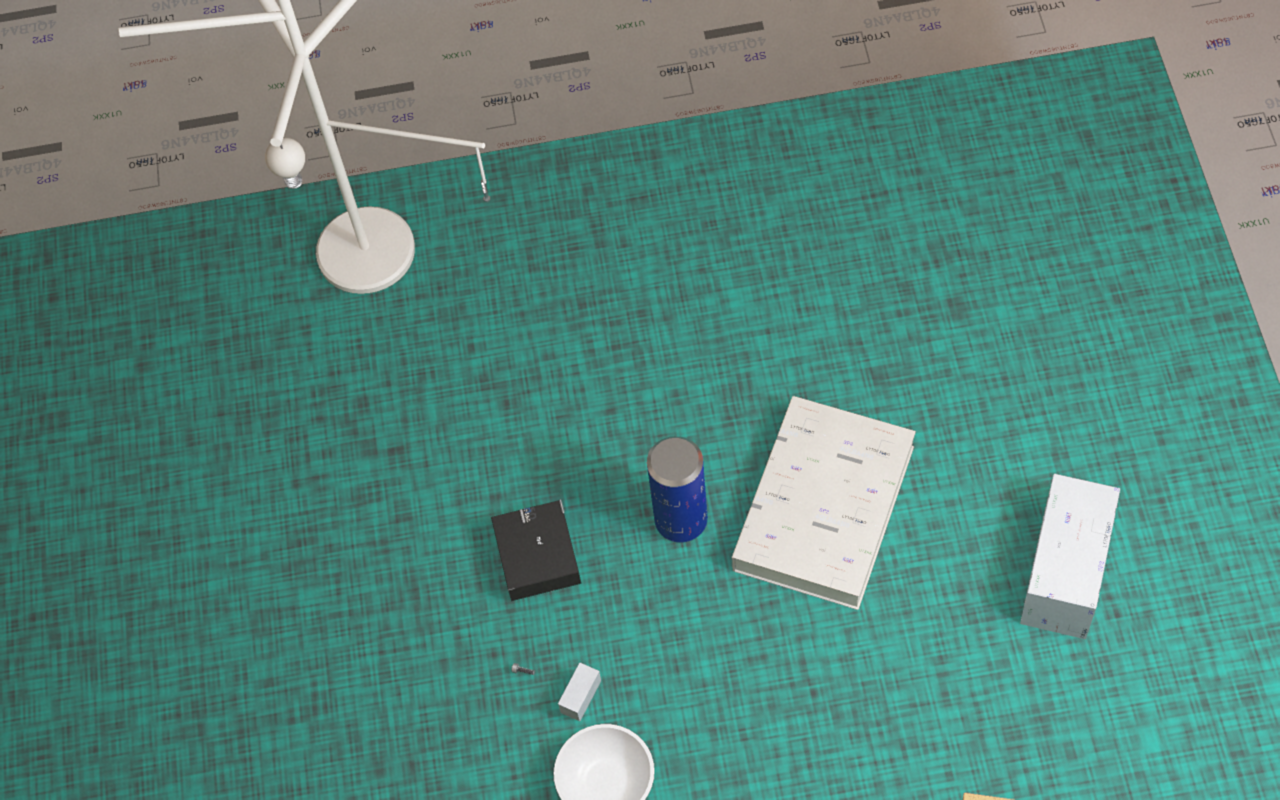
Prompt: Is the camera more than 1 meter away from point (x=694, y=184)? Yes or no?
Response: yes

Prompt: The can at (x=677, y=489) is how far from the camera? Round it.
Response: 2.0 meters

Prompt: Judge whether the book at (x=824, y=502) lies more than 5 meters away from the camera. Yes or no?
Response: no

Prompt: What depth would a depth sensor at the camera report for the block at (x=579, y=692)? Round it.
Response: 2.0 meters

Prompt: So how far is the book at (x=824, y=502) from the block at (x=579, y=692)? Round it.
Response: 0.3 meters

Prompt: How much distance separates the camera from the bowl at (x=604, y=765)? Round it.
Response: 2.0 meters

